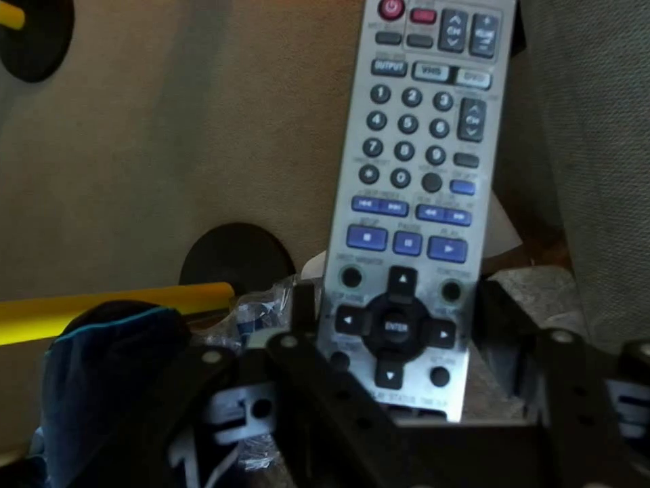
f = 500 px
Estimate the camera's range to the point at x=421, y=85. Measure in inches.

6.8 inches.

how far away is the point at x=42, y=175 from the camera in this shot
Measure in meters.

1.638 meters.

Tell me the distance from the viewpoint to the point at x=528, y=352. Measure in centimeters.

13.2 centimeters.

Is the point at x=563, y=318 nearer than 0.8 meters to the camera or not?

Yes.

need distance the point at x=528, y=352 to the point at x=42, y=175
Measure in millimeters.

1826 millimeters.

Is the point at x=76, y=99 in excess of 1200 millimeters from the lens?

Yes.

